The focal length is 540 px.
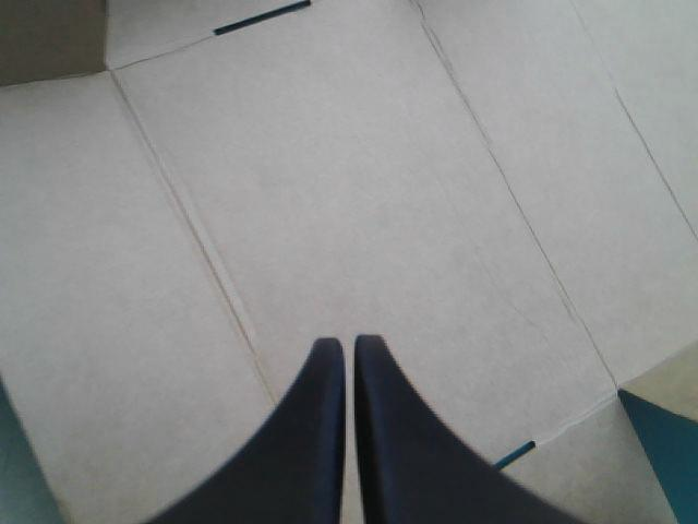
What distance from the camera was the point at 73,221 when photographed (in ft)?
0.91

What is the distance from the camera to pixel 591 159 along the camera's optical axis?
1.134ft

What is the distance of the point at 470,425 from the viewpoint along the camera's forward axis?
0.30m

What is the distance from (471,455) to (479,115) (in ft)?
0.95

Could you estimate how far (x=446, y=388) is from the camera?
0.30m

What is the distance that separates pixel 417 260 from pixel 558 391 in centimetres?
11.1

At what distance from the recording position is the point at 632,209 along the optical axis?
345 millimetres

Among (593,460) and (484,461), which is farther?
(593,460)

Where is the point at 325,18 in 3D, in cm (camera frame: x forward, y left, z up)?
(32.6, 1.1, 13.1)

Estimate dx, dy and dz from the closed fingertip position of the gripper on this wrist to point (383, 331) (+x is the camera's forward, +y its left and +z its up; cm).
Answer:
(17.9, -2.0, -2.2)

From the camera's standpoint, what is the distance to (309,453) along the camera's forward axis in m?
0.07

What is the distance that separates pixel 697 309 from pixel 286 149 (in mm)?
274

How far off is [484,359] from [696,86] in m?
0.24

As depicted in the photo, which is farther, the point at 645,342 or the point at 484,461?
the point at 645,342

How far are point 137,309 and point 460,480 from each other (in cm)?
24.0

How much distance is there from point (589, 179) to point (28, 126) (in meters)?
0.32

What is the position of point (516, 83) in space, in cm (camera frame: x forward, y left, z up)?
(34.5, -10.9, 9.7)

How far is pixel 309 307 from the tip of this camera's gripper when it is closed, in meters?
0.17

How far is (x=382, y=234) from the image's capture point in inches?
12.16

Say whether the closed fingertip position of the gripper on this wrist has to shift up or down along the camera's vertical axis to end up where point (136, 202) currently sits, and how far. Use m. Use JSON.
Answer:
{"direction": "up", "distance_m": 0.049}

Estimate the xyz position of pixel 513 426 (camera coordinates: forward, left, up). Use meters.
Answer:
(0.305, -0.094, -0.107)

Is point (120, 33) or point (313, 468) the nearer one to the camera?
point (313, 468)

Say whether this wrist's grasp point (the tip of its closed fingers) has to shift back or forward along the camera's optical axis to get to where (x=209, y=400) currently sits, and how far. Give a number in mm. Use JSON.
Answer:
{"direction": "forward", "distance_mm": 154}

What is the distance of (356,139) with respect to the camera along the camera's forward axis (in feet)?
1.04

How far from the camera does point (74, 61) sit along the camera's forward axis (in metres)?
0.28
